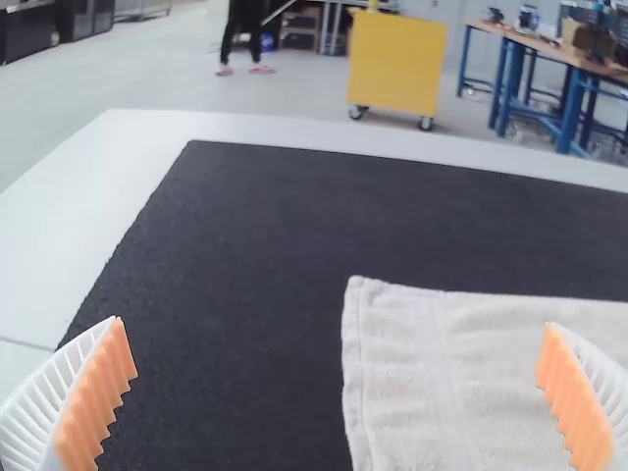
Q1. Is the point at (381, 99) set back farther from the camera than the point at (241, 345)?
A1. Yep.

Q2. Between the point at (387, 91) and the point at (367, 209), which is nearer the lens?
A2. point at (367, 209)

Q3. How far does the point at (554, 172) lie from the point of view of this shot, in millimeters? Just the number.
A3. 972

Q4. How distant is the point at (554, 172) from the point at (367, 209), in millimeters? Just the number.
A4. 487

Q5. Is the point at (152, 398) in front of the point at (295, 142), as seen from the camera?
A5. Yep.

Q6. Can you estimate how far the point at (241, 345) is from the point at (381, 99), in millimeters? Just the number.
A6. 3629

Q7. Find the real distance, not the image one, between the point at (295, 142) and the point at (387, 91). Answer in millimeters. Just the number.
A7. 3071

